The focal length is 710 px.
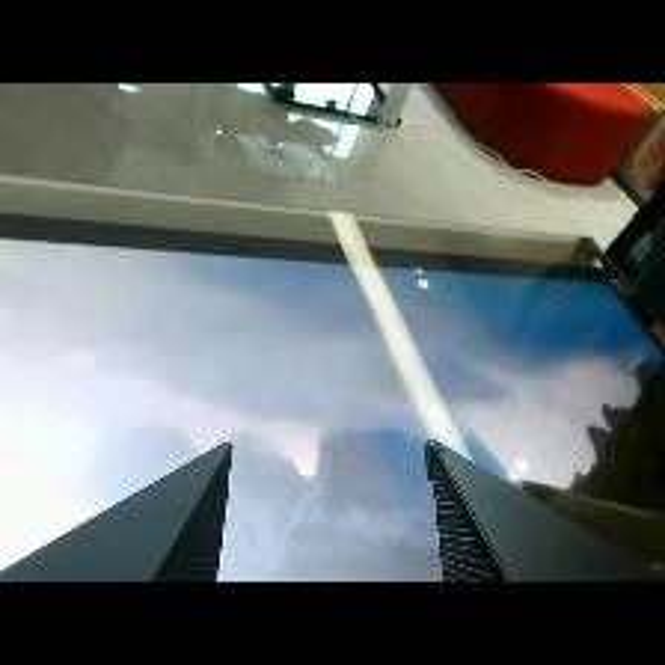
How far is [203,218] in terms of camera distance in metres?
0.95

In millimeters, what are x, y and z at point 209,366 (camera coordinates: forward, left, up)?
(768, 109, -24)

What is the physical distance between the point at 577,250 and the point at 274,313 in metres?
0.61

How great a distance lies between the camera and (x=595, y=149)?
109.19 inches

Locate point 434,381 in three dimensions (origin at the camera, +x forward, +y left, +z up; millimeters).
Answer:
(861, -150, -45)

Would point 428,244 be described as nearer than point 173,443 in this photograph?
No

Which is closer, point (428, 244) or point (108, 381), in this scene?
point (108, 381)

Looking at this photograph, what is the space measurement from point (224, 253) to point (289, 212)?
140 millimetres

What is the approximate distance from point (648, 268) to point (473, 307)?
0.36m

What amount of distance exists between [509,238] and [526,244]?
3.2cm

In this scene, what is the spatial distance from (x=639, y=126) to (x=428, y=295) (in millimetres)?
2188

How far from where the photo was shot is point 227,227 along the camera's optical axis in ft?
3.15

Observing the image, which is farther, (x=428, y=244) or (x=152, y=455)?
(x=428, y=244)

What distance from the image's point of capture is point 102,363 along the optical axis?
727mm

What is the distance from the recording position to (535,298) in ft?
3.49

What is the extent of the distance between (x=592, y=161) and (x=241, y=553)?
2.65m

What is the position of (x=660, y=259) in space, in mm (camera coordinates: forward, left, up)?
(1142, -560, 135)

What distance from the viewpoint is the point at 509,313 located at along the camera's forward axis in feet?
3.33

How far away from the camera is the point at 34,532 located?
57.9 cm

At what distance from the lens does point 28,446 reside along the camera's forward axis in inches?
24.96

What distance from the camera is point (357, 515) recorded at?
2.258ft
